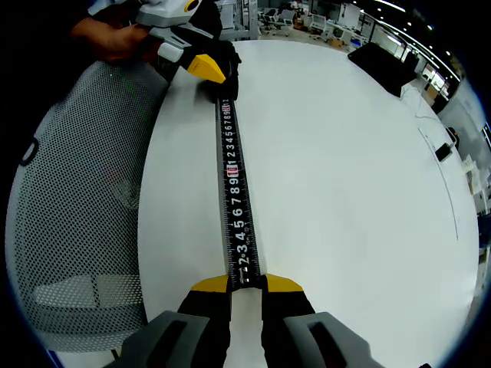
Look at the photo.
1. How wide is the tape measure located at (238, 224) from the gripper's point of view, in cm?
That'd be about 2 centimetres.
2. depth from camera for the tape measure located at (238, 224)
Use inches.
It's about 5 inches away.
